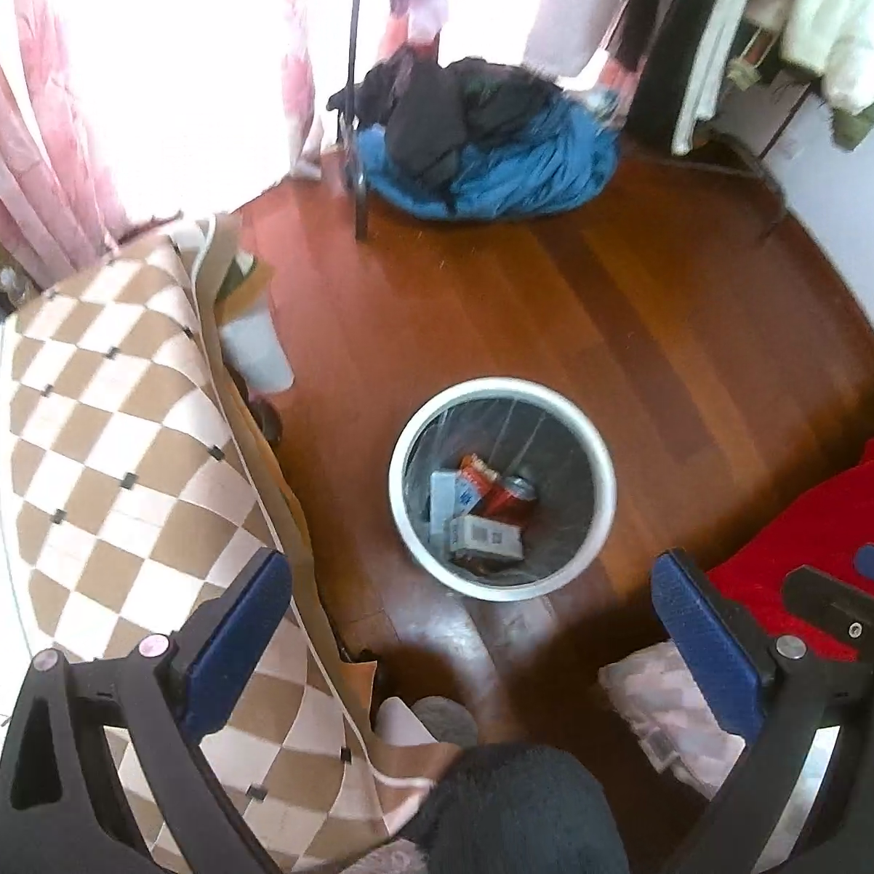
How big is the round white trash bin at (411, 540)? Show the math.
Real size: about 24.8 cm
Opposite edges: (474, 379), (529, 600)
Apparent size = sqrt((529 - 474)^2 + (600 - 379)^2) = 228 px
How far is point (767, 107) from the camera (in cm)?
99.0
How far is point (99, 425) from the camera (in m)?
0.261
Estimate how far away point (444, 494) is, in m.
0.622
